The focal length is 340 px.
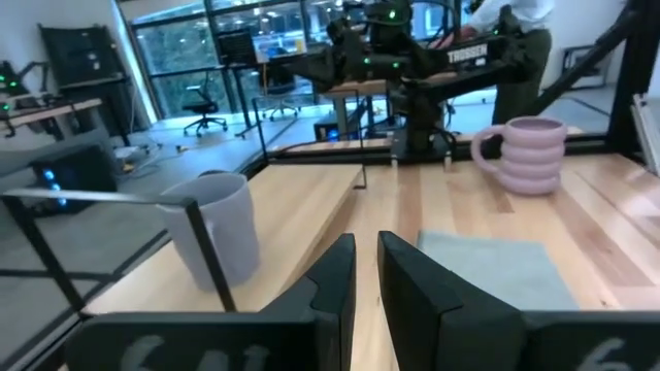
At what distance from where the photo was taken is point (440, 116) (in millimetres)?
665

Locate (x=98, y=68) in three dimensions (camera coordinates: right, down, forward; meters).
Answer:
(-2.498, -1.279, 3.513)

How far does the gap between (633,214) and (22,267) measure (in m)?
2.901

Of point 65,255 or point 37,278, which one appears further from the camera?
point 65,255

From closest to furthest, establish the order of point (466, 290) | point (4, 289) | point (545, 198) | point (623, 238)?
point (466, 290) → point (623, 238) → point (545, 198) → point (4, 289)

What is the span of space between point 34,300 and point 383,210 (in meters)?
2.141

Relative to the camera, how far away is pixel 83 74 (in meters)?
3.362

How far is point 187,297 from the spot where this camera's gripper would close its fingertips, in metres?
0.286

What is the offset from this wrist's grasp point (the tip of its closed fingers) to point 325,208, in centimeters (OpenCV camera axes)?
(-2.1, 0.9, 36.0)

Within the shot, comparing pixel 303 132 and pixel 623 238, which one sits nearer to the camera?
pixel 623 238

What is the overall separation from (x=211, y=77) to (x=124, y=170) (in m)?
1.854

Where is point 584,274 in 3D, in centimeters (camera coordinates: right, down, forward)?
(26.7, 9.2, 35.2)

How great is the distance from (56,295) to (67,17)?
3554mm

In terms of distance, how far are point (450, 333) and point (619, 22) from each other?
73.2 centimetres

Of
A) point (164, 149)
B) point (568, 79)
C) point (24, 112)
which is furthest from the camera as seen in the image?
point (164, 149)

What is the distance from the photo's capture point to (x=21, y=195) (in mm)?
277

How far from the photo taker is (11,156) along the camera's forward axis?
2606mm

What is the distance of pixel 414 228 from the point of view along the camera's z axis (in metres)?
0.477

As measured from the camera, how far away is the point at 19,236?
246.1 cm

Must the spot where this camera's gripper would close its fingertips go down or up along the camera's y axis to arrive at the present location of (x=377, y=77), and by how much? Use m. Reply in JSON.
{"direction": "up", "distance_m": 0.224}

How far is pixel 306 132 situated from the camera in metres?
3.569

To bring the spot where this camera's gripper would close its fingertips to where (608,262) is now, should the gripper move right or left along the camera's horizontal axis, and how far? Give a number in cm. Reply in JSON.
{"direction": "right", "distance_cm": 29.3}

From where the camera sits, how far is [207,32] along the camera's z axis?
4333mm

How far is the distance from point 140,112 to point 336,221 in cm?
501.4

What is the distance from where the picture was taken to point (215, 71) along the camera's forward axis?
177.35 inches

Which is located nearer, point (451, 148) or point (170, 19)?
point (451, 148)

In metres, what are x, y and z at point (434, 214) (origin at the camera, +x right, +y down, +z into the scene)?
(0.153, 0.039, 0.503)
